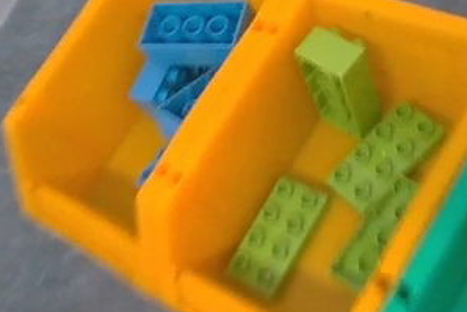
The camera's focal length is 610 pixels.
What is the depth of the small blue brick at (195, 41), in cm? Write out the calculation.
Physical span ≈ 3.7 cm
Endpoints: (195, 2), (195, 65)
Apparent span = 65 − 2 = 63 px
Depth = focal length × physical span ÷ apparent span = 610 × 3.7 ÷ 63 = 35.8 cm
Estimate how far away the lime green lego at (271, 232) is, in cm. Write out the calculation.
Physical span ≈ 3.2 cm
Endpoints: (254, 222), (302, 250)
Apparent span = √((302 − 254)² + (250 − 222)²) = 56 px
Depth = focal length × physical span ÷ apparent span = 610 × 3.2 ÷ 56 = 34.9 cm
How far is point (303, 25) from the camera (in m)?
0.309
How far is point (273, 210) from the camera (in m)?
0.342
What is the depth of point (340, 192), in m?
0.334
